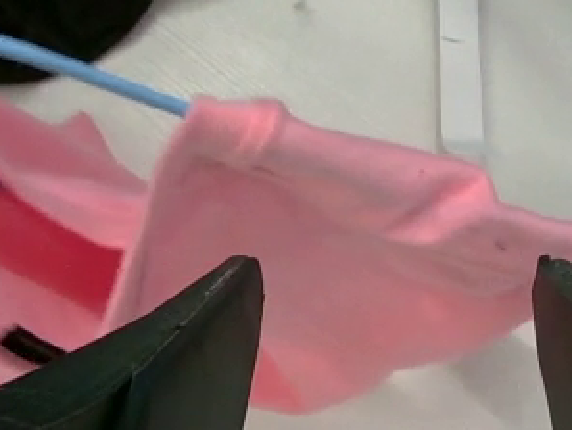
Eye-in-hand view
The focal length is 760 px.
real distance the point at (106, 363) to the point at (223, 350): 3.0 cm
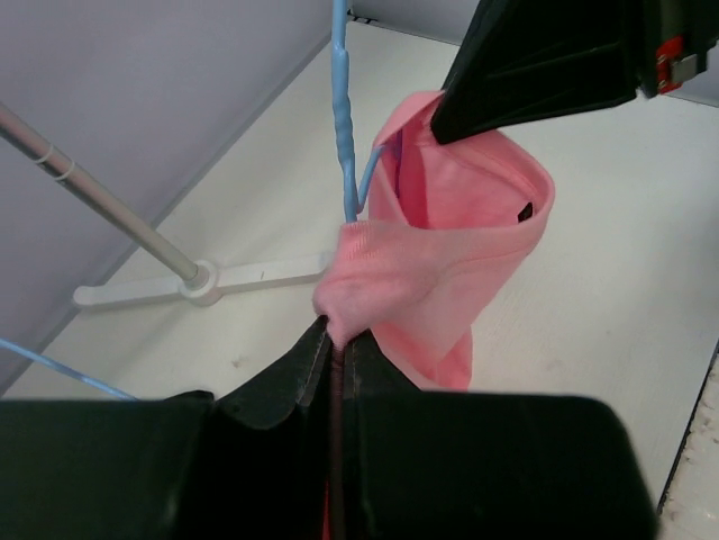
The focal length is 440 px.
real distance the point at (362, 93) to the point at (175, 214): 35.8 cm
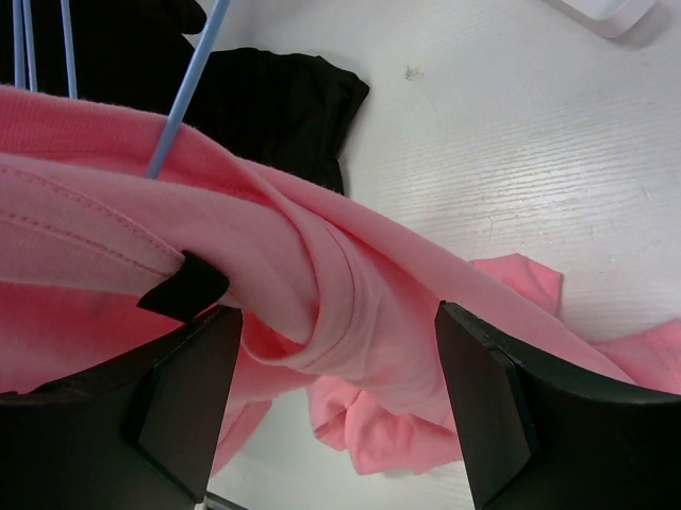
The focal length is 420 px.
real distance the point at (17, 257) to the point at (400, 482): 35.6 cm
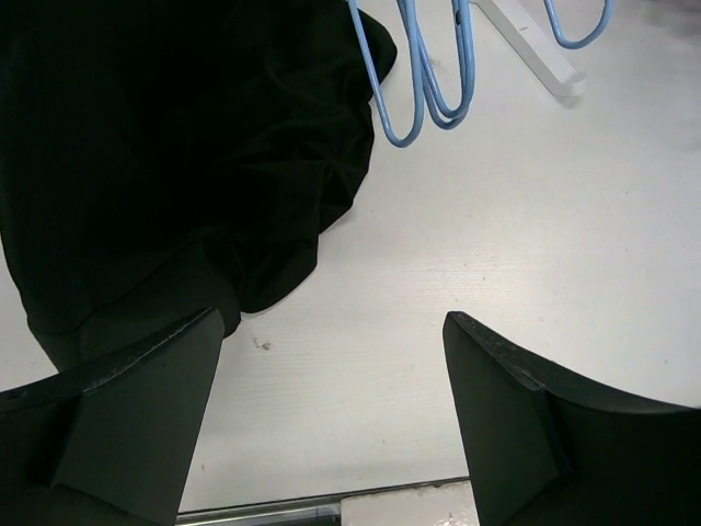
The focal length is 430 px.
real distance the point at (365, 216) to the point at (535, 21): 30.5 cm
